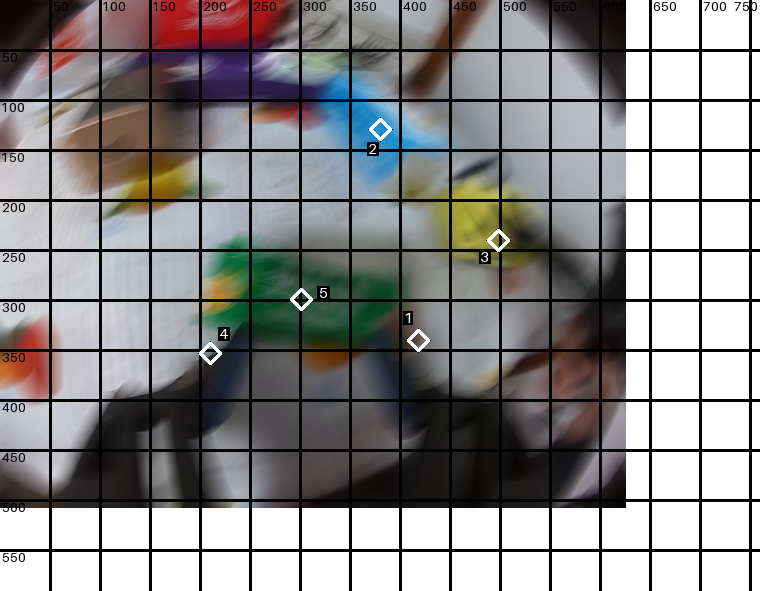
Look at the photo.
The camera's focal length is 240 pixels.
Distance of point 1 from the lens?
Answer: 15.2 cm
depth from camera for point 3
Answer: 15.4 cm
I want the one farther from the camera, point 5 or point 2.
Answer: Point 2
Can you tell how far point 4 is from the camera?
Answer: 11.3 cm
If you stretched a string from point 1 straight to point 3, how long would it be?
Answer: 11.0 cm
